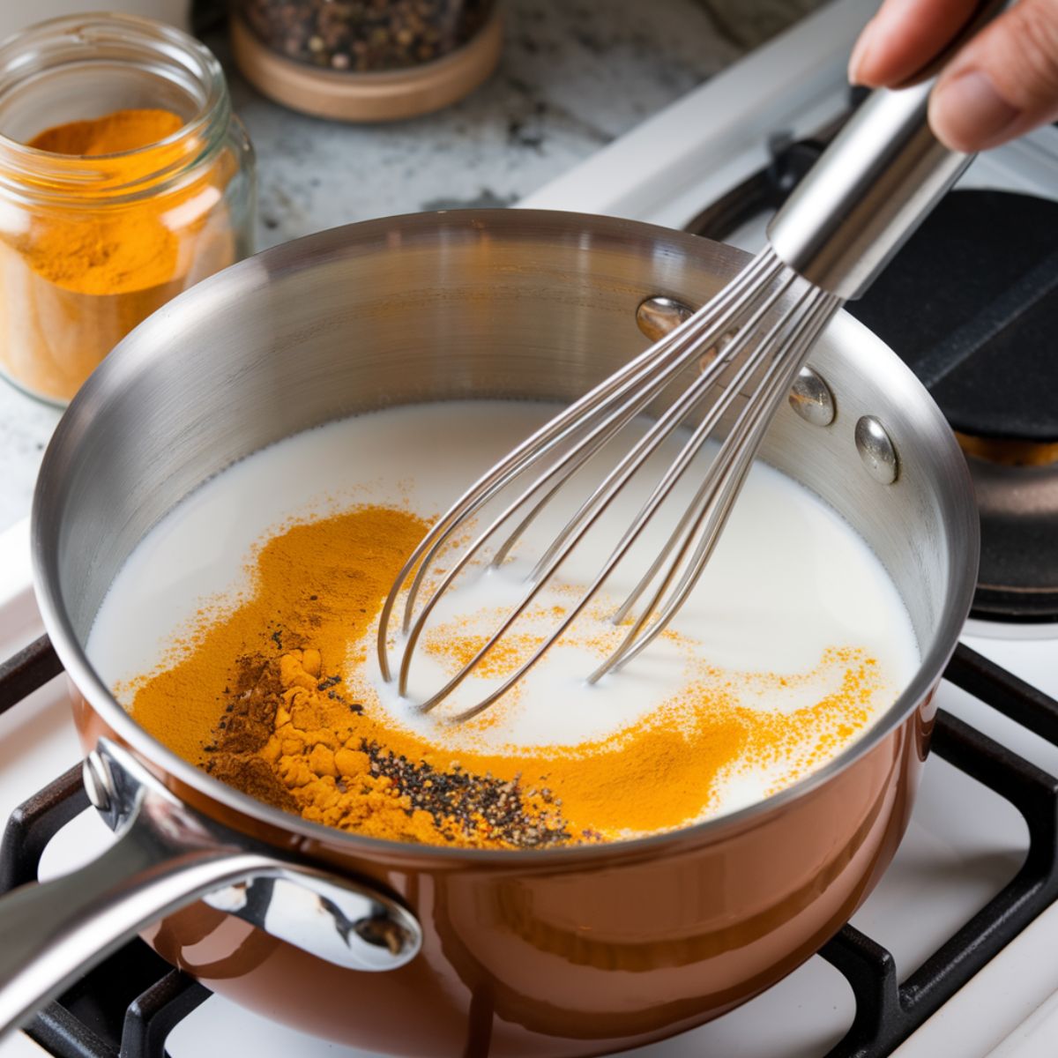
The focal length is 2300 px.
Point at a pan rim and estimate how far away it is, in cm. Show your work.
Pixel: (412, 851)
Edges: (37, 502), (938, 673)
Apparent size = √((938 − 37)² + (673 − 502)²) = 917 px
True size ≈ 17.5 cm
Depth = focal length × true size ÷ apparent size = 2300 × 17.5 ÷ 917 = 43.9 cm
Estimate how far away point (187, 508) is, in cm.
57.8
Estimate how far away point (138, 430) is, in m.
0.535
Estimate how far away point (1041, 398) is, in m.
0.600
